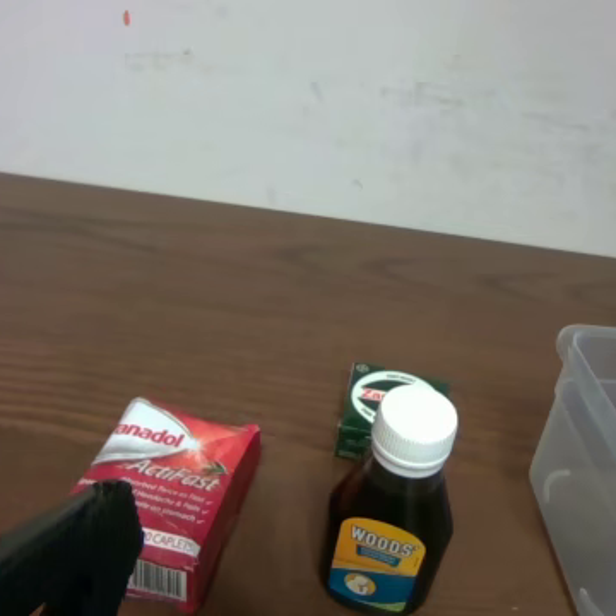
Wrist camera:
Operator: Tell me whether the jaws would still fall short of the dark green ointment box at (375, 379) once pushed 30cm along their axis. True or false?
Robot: false
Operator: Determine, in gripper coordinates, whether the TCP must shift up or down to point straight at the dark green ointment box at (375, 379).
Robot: down
